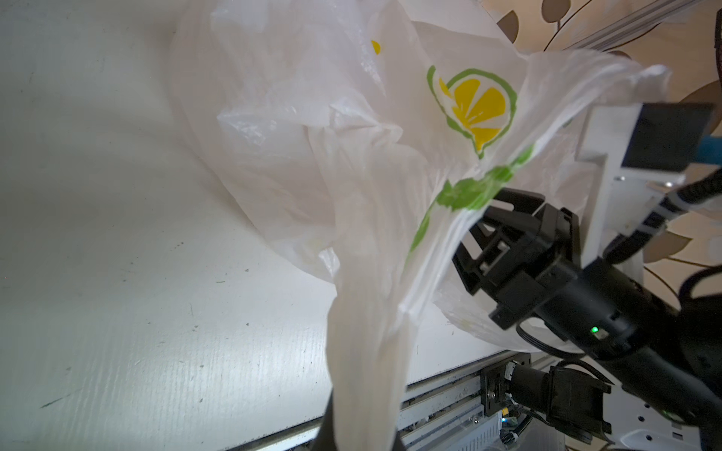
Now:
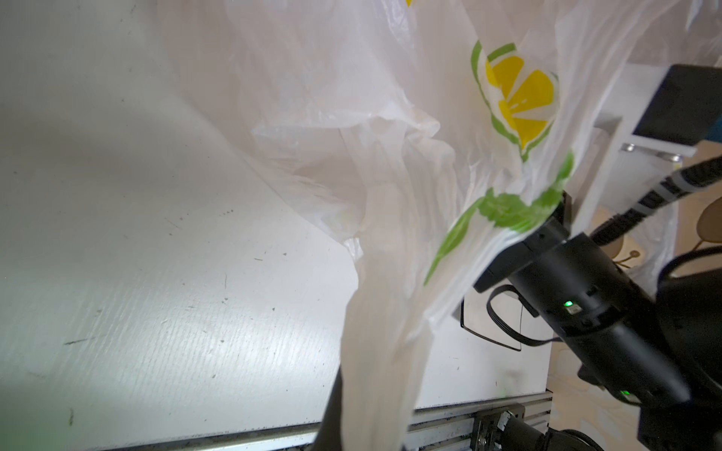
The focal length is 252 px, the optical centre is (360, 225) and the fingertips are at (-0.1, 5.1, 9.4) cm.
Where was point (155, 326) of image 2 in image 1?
[130, 368]
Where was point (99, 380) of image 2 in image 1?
[85, 432]
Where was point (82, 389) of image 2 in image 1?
[70, 444]
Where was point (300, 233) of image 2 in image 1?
[258, 246]
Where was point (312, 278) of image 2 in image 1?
[280, 285]
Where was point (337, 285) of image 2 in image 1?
[309, 286]
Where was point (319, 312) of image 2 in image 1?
[295, 315]
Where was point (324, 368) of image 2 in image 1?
[313, 366]
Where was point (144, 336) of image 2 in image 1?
[121, 380]
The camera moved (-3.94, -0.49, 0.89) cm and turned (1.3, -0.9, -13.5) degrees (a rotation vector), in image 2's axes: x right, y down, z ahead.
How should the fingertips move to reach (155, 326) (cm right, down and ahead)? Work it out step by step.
In image 1: (130, 368)
Lens distortion: small
With the camera's turn undone = (130, 368) rotated by (-1.3, 0.9, 13.5) degrees = (107, 316)
Shift in x = 107 − 155 = -48 px
Pixels from centre = 107 − 360 = -253 px
Depth = (focal length × move right − pixels from centre × move ahead) ÷ shift = (252 × (-3.94) − (-253) × 0.89) ÷ (-48) = (-992.88 − (-225.17)) ÷ (-48) = -767.71 ÷ (-48) = 16.0 cm
Right of the camera ≈ -13.1 cm
Down from the camera ≈ 6.0 cm
Offset = (right, down, depth) − fingertips = (-13.1, 6.0, 16.0) − (-0.1, 5.1, 9.4) = (-13.0, 0.9, 6.6) cm
Between the fingers? no
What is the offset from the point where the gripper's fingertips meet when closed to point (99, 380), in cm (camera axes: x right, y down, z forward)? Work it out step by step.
In image 1: (85, 432)
Lens distortion: small
With the camera's turn undone = (85, 432) rotated by (-1.3, 0.9, 13.5) degrees = (48, 368)
Shift in x = 48 − 99 = -51 px
Pixels from centre = 48 − 360 = -312 px
Depth = (focal length × move right − pixels from centre × move ahead) ÷ shift = (252 × (-3.94) − (-312) × 0.89) ÷ (-51) = (-992.88 − (-277.68)) ÷ (-51) = -715.2 ÷ (-51) = 14.0 cm
Right of the camera ≈ -14.6 cm
Down from the camera ≈ 8.1 cm
Offset = (right, down, depth) − fingertips = (-14.6, 8.1, 14.0) − (-0.1, 5.1, 9.4) = (-14.5, 3.0, 4.6) cm
Between the fingers? no
